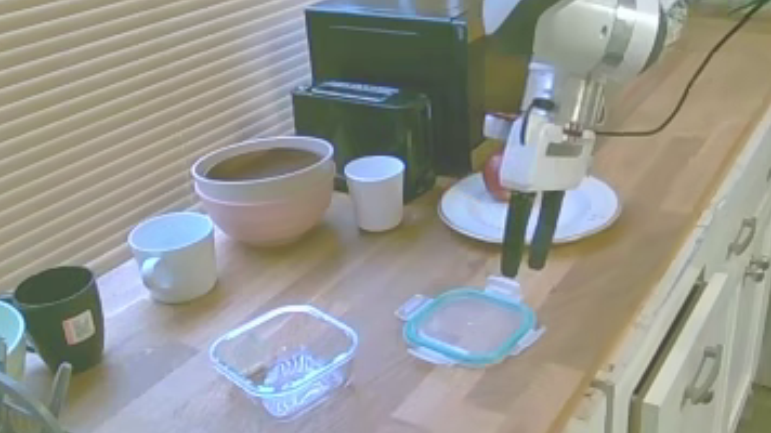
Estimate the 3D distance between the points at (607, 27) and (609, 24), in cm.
0.3
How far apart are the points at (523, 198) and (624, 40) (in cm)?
19.4
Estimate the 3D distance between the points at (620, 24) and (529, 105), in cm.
12.0
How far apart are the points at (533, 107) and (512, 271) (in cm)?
18.3
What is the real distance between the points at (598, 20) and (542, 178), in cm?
18.1
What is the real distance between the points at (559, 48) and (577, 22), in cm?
2.8
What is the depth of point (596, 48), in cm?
80.6
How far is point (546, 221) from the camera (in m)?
1.004
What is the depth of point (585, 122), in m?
0.915
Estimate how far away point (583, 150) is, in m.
1.010
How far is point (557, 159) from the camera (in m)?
0.932
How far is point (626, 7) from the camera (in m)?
0.801
